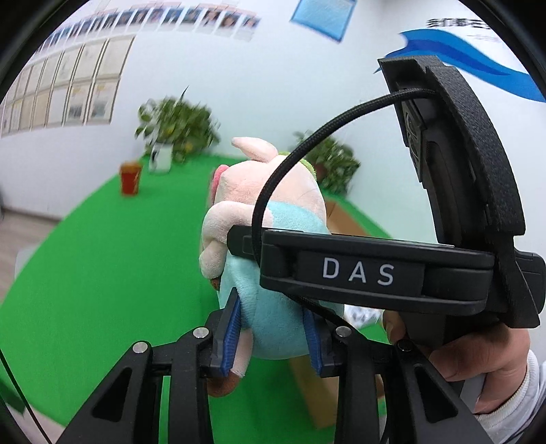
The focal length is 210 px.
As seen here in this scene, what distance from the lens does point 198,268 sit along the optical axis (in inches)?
13.34

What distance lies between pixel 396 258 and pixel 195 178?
693 millimetres

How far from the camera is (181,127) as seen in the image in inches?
37.03

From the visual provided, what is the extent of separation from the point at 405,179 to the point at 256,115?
104.6cm

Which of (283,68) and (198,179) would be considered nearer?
(198,179)

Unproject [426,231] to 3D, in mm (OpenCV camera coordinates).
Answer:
(678, -22, 750)

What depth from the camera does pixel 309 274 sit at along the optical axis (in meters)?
0.07

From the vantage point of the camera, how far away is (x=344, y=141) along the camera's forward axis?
1358 mm

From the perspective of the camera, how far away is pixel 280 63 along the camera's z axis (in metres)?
1.08

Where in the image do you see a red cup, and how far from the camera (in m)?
[130, 178], 0.441 m

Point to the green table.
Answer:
(85, 259)

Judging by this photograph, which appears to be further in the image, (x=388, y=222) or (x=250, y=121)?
(x=250, y=121)

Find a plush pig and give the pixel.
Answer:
(269, 218)

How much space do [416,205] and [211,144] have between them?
1289mm

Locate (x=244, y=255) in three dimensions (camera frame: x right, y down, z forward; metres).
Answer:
(-0.015, 0.010, 0.106)

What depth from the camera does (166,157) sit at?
610 millimetres

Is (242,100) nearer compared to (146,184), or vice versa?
(146,184)

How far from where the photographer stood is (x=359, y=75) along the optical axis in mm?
1163

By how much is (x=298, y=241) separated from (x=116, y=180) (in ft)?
2.19

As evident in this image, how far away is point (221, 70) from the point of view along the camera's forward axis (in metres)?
1.06
